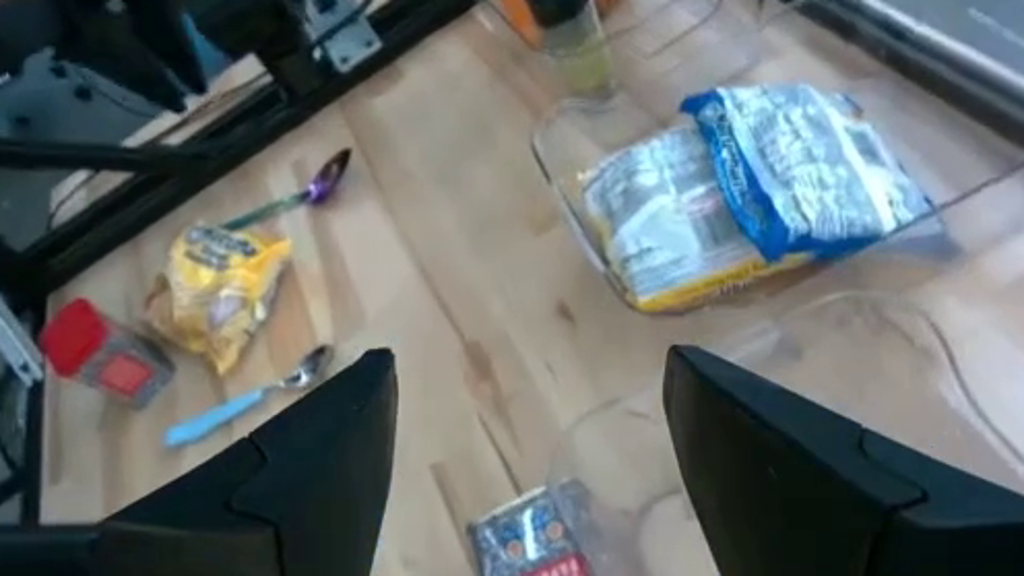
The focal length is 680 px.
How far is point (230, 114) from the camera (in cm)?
71.8
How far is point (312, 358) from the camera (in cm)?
50.1
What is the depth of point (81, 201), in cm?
76.0
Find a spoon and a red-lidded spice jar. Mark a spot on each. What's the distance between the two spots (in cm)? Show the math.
Spoon: at (188, 430), depth: about 51.5 cm
Red-lidded spice jar: at (102, 356), depth: about 51.1 cm
Offset across the image: about 8.7 cm
Depth offset = 51.5 - 51.1 = 0.4 cm
Straight-line distance = sqrt(offset across the image^2 + depth offset^2) = sqrt(8.7^2 + 0.4^2) = 8.7 cm
